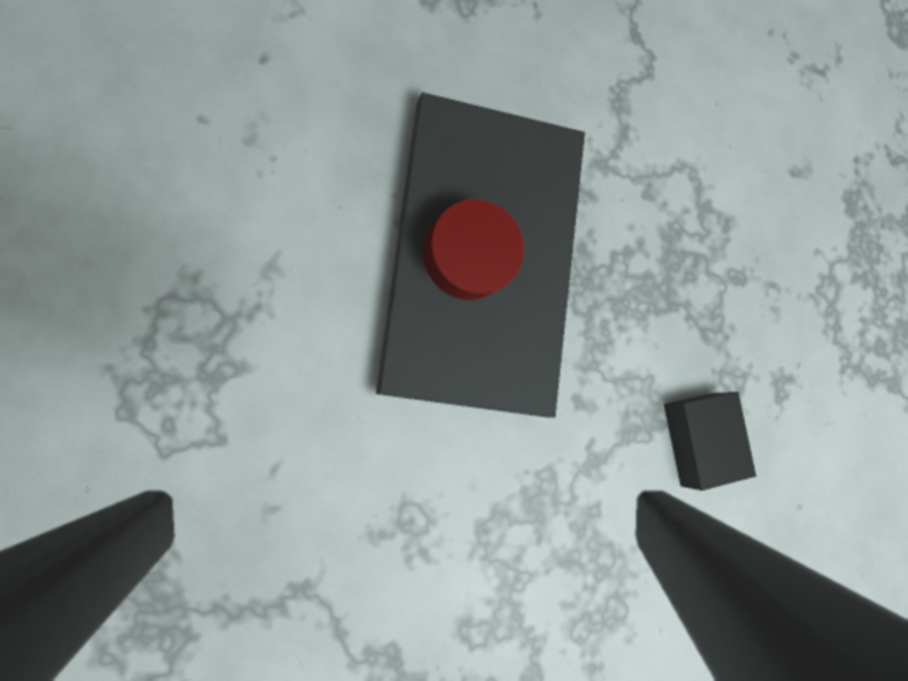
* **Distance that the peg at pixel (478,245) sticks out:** 2cm
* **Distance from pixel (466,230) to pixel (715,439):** 16cm
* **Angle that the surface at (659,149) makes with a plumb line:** 90°
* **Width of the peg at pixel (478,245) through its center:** 4cm
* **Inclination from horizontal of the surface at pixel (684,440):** 89°
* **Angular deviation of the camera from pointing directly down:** 15°
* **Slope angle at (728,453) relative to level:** 0°
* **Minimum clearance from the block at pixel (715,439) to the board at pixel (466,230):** 6cm
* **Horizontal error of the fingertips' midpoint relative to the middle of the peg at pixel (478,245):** 11cm
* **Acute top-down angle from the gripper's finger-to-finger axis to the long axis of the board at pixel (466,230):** 83°
